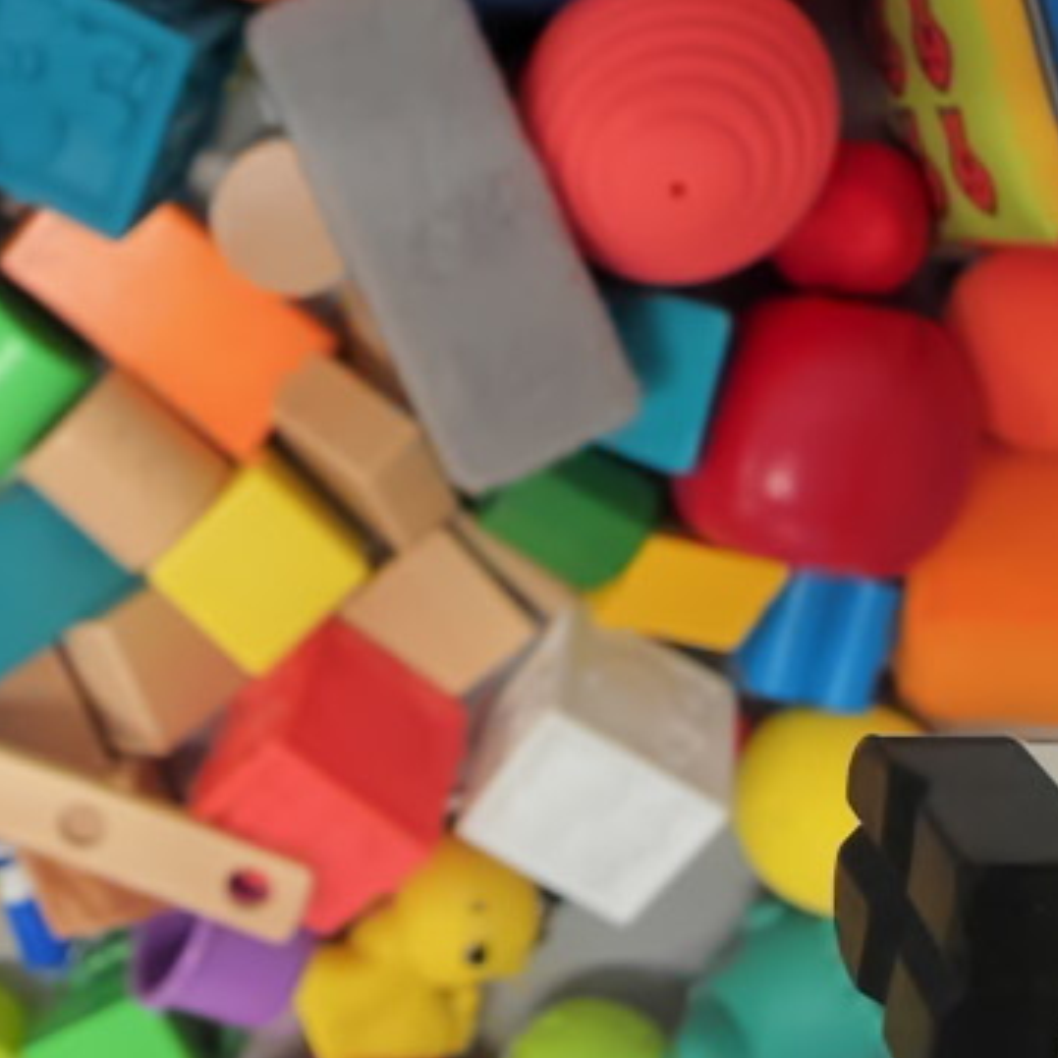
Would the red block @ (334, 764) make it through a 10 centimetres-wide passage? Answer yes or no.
yes

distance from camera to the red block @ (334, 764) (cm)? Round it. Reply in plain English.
Around 41 centimetres.

